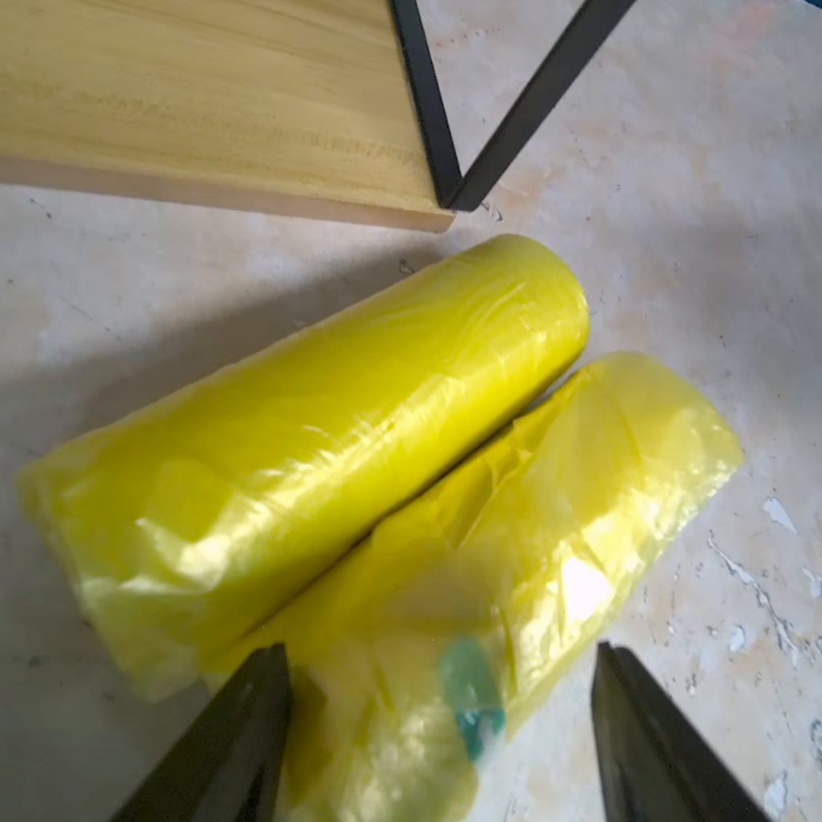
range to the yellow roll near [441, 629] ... 100mm.
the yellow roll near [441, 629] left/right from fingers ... Left by 2mm.
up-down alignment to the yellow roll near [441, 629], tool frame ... Up by 2mm.
